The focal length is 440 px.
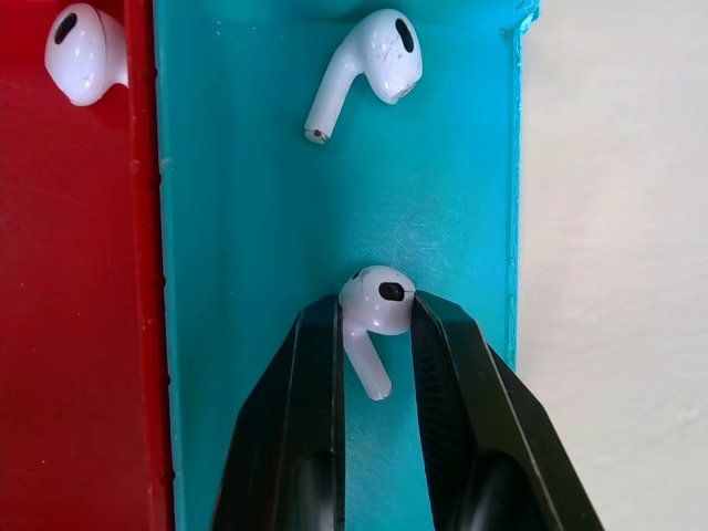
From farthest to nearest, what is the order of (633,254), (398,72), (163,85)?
(633,254) > (398,72) > (163,85)

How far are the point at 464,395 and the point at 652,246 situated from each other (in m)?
0.096

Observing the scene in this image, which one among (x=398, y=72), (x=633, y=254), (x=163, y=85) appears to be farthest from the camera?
(x=633, y=254)

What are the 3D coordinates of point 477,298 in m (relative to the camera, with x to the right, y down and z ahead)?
(0.033, 0.010, 0.114)

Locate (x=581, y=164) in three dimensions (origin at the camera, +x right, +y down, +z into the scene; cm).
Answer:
(6.3, -2.6, 12.0)

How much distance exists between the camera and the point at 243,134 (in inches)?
4.20

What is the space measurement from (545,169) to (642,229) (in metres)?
0.035

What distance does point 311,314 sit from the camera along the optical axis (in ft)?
0.269

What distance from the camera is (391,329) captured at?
0.095 m

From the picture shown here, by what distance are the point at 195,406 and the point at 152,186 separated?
0.042 meters

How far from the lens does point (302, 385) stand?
65mm

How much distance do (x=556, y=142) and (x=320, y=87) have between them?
6.5 cm

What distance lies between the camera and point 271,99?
10.7 centimetres

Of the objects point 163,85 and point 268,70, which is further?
point 268,70

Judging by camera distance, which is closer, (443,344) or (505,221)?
(443,344)

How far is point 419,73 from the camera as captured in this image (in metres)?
0.100

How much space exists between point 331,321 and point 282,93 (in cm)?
6.0

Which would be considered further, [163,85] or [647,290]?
[647,290]

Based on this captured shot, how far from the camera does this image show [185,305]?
0.258ft

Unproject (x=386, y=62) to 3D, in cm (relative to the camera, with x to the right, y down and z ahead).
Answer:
(0.8, -4.3, 9.6)

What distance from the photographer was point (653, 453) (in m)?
0.131

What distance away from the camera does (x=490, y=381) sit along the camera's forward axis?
0.066 meters
